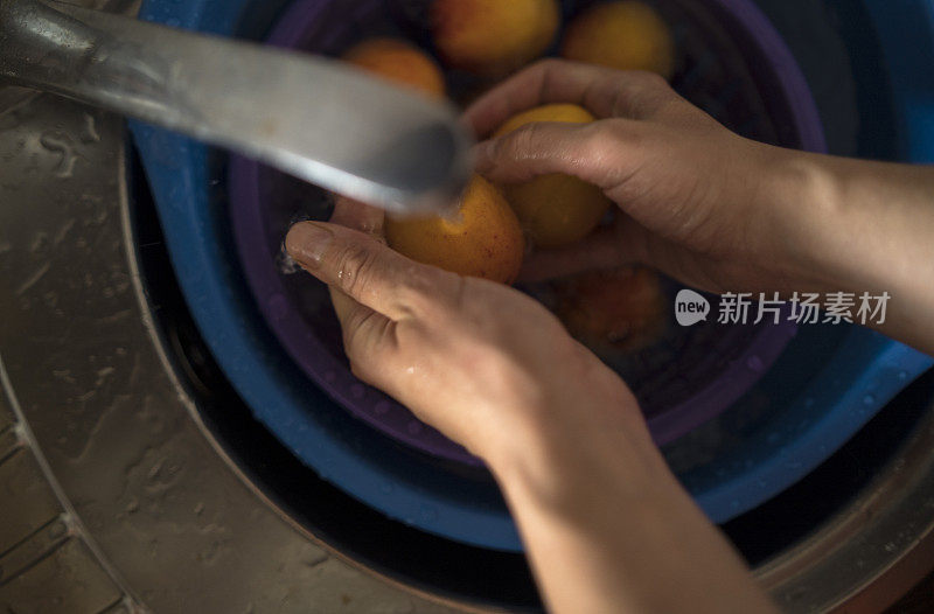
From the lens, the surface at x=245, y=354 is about 30 cm away.
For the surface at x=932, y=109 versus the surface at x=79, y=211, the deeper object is the surface at x=932, y=109.
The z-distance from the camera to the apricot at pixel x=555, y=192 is 31 cm.
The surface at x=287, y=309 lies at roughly 33 cm from the camera.
